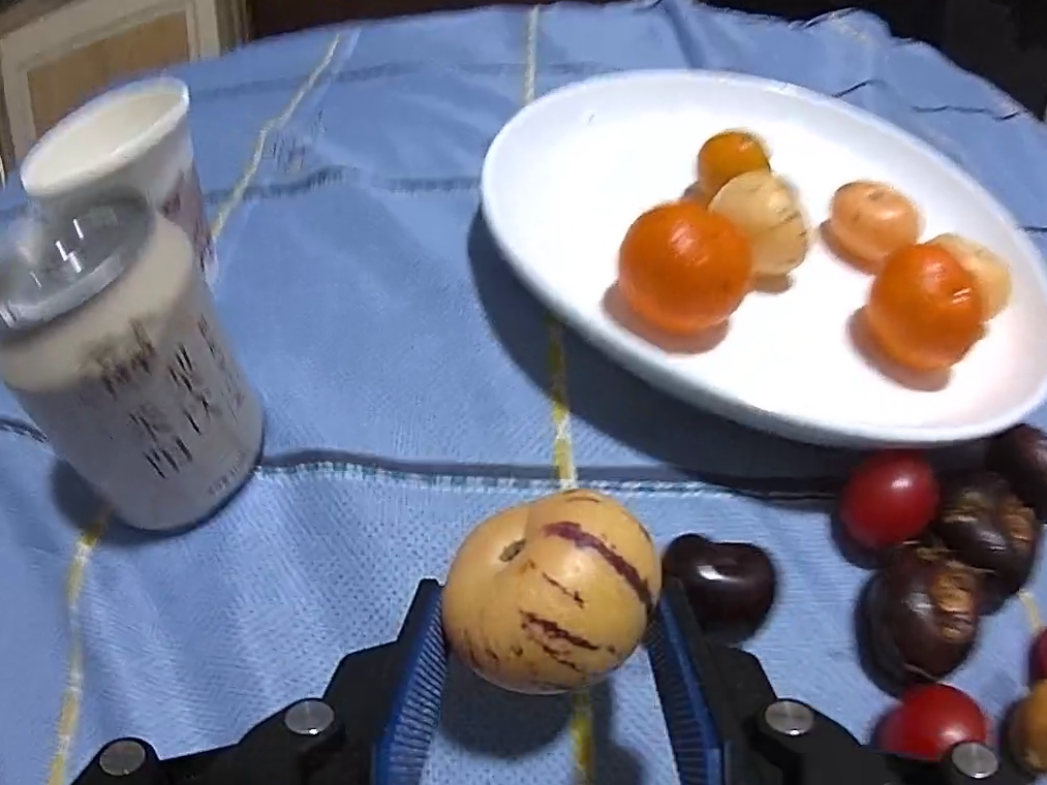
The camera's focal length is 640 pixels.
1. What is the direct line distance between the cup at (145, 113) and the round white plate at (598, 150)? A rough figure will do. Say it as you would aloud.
Twenty-one centimetres
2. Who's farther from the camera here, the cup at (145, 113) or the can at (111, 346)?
The cup
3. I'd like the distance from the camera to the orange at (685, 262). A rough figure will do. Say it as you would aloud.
Nineteen centimetres
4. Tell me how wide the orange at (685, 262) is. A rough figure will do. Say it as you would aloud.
Four centimetres
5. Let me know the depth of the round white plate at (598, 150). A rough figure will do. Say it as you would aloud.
Twenty-nine centimetres
